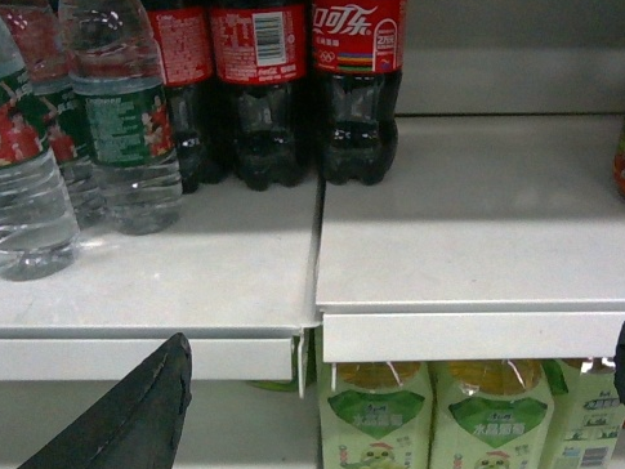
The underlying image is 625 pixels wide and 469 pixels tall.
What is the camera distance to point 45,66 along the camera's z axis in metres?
0.377

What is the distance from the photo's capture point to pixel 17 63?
33.0cm

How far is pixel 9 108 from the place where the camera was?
32.7cm

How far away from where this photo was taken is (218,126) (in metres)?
0.471

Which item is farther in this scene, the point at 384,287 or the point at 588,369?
the point at 588,369

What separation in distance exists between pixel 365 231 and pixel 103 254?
200mm

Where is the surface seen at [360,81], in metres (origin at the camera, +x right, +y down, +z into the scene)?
(0.039, -0.124, 0.418)

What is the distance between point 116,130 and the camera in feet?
1.242

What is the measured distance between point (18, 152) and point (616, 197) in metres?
0.453

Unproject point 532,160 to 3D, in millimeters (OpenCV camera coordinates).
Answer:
(219, -74, 498)

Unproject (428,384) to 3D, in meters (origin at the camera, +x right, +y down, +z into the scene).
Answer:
(0.094, 0.122, 0.416)

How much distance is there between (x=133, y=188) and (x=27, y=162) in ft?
0.251

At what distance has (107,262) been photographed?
1.305 ft

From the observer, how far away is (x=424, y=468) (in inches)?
18.17

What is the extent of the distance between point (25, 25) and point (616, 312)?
43.2 cm

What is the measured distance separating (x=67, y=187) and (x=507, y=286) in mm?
337

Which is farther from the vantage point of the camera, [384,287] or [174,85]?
[174,85]

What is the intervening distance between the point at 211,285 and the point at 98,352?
8.1 centimetres

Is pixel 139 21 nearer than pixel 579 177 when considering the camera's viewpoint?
Yes

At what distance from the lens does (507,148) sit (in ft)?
1.724

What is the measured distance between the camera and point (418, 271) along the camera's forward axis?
1.137ft
